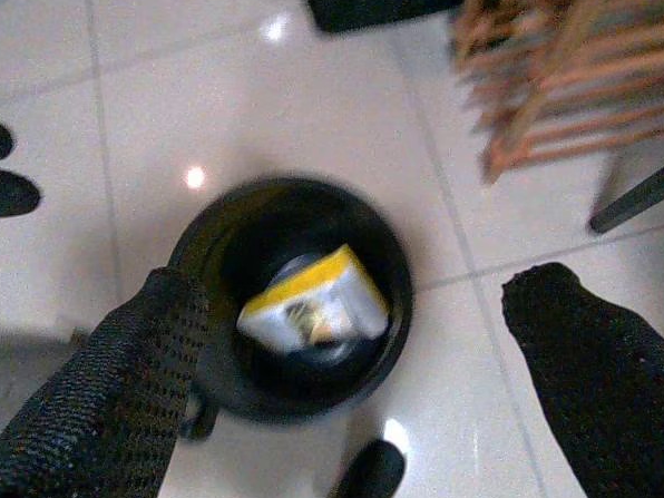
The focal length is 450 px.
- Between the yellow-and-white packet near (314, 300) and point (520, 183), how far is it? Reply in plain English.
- roughly 35.2 centimeters
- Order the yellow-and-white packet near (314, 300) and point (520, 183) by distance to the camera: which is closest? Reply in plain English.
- The yellow-and-white packet near (314, 300) is the nearer one.
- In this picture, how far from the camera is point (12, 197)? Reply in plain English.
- It's 20.4 centimeters away.
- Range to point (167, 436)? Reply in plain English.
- I'd estimate 7.6 centimeters.
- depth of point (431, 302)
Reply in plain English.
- It's 63.6 centimeters away.
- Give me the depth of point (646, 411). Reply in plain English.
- About 6.2 centimeters.
